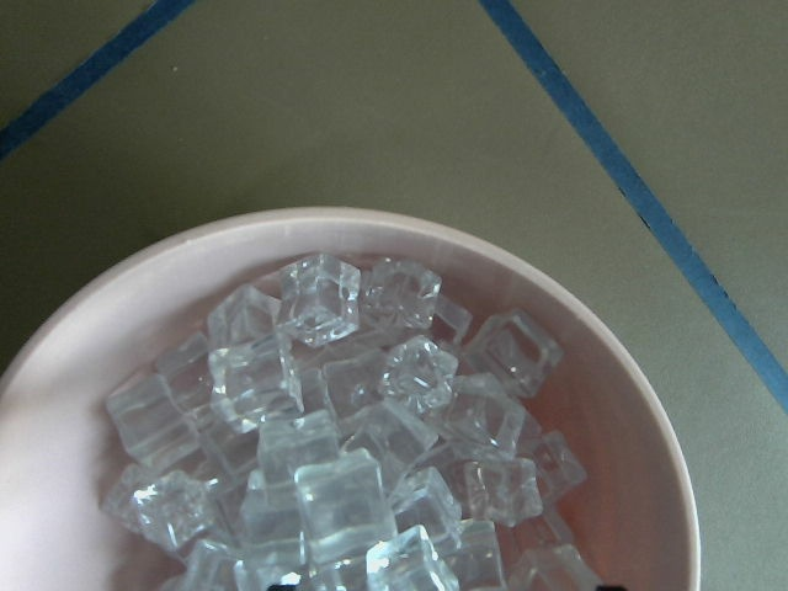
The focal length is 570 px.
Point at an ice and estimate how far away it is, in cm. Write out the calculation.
Location: (510, 347)
Edge pixels: (481, 328), (546, 375)
Size in the image = √((546 − 481)² + (375 − 328)²) = 80 px
True size ≈ 2.6 cm
Depth = focal length × true size / size in the image = 570 × 2.6 / 80 = 18.5 cm
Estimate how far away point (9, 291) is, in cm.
24.0
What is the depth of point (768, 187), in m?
0.245
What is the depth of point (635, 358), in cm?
25.1
